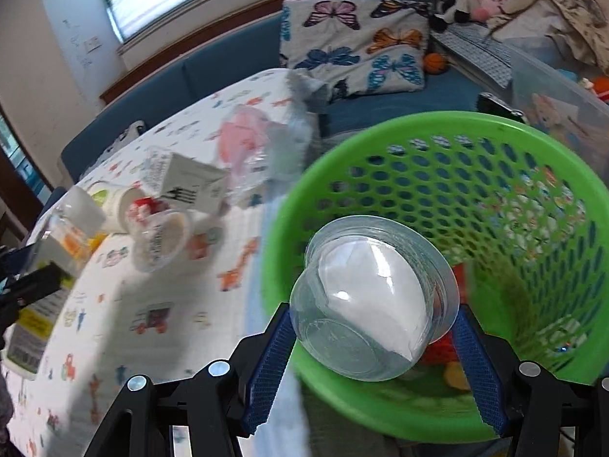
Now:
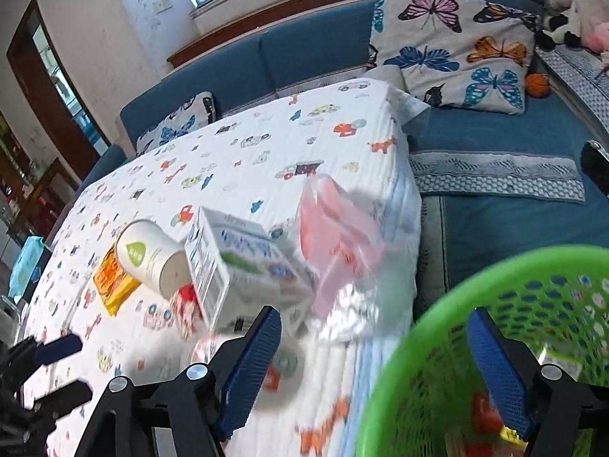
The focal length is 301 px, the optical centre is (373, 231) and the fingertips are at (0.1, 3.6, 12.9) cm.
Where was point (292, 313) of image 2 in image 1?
[214, 189]
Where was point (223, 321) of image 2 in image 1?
[166, 188]
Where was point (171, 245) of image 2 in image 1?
[126, 187]
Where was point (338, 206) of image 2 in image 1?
[244, 121]
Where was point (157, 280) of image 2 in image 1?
[117, 211]
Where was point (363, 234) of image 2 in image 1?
[258, 122]
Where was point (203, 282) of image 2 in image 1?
[154, 175]
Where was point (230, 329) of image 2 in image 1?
[171, 196]
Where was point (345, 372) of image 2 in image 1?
[255, 223]
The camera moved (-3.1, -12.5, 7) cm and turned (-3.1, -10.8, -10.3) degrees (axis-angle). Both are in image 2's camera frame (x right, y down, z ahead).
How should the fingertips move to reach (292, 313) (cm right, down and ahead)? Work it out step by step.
In image 1: (214, 189)
Lens distortion: too large to triangulate
Depth ≈ 18.7 cm
Right of the camera ≈ -5.3 cm
Down from the camera ≈ 5.4 cm
Offset = (right, down, depth) - fingertips = (-5.3, 5.4, 18.7) - (0.1, 3.6, 12.9) = (-5.4, 1.8, 5.8) cm
Between the fingers? no
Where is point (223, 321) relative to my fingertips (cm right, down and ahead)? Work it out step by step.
In image 1: (166, 188)
Lens distortion: too large to triangulate
Depth ≈ 15.3 cm
Right of the camera ≈ -8.8 cm
Down from the camera ≈ 5.2 cm
Offset = (right, down, depth) - fingertips = (-8.8, 5.2, 15.3) - (0.1, 3.6, 12.9) = (-8.9, 1.6, 2.4) cm
Between the fingers? no
